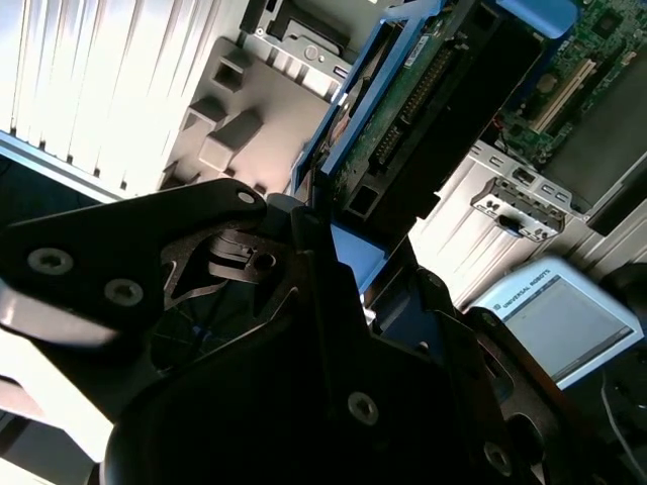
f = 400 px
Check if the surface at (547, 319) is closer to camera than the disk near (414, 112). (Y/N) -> N
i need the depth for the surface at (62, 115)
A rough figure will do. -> Approximately 526 millimeters
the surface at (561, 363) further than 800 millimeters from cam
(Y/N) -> N
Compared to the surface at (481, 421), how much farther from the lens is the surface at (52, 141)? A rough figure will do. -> Approximately 466 millimeters
